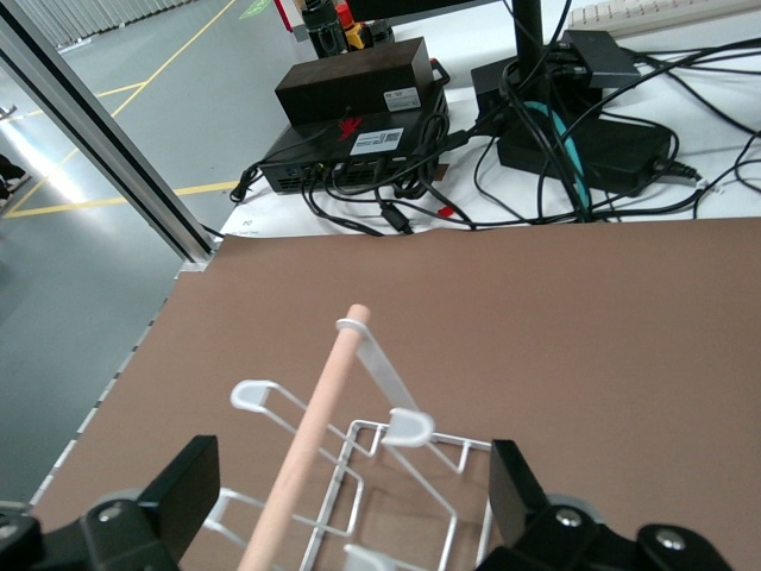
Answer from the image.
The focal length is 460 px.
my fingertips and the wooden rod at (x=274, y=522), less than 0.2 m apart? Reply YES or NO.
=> YES
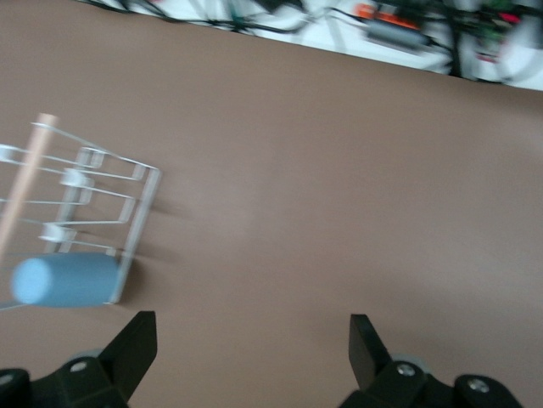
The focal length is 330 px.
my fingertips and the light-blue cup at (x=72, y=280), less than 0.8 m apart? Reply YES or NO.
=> YES
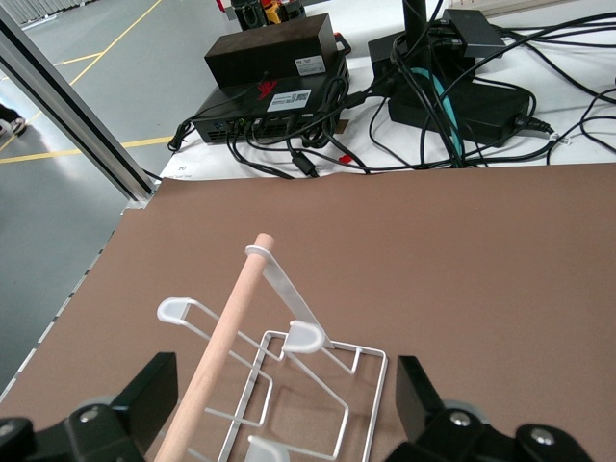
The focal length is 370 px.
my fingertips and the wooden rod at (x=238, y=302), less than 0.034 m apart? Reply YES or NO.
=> NO
